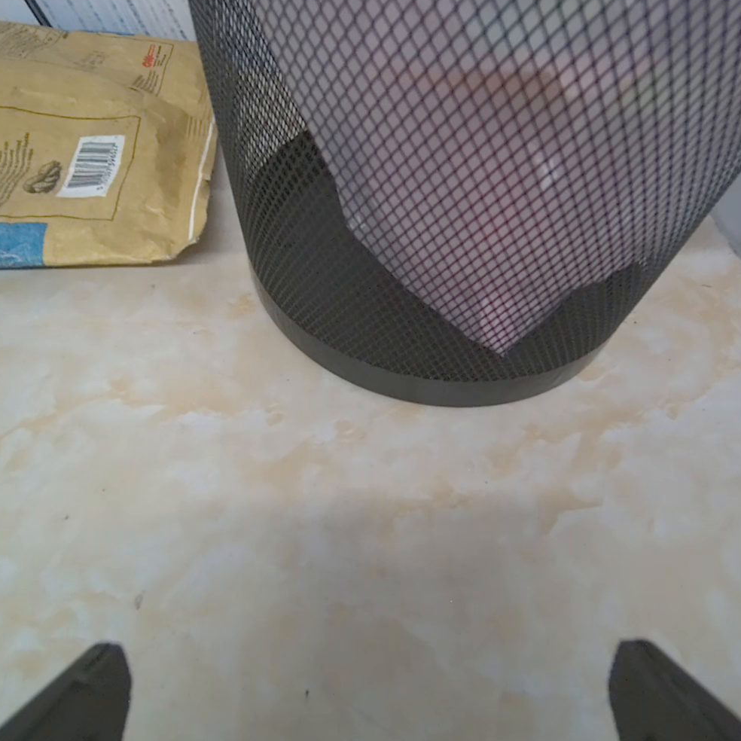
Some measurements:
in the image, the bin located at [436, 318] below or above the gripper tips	above
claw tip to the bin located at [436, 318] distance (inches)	4
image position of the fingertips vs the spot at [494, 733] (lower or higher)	higher
